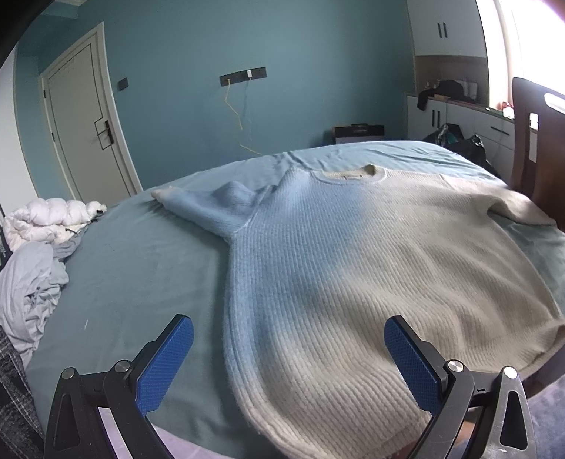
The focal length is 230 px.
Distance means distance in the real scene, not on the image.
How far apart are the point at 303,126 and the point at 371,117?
64.9cm

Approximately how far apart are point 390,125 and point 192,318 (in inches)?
87.78

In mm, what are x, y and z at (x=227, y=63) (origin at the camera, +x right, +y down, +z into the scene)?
(-417, -1271, 1360)

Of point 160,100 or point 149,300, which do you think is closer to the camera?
point 149,300

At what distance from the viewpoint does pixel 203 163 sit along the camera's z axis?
1769mm

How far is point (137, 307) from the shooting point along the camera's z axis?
317 millimetres

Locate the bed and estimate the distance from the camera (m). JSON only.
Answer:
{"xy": [130, 273], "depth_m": 0.397}

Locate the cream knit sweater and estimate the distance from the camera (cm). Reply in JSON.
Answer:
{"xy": [345, 258], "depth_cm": 32.4}

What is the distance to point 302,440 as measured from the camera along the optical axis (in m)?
0.134

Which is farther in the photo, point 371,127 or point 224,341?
point 371,127

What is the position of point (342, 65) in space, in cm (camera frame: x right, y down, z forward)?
(48.4, -138.2, 149.8)

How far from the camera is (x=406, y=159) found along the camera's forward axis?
687mm

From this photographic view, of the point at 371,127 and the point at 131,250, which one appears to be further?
the point at 371,127

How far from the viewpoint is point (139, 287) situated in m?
0.358

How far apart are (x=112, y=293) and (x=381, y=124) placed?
2.227 m

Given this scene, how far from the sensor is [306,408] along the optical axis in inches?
6.24

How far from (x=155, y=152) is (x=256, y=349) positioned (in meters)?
1.908

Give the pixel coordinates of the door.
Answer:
[90,121]

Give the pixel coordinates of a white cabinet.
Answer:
(467, 121)

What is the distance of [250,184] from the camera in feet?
2.228

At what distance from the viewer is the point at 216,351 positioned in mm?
242
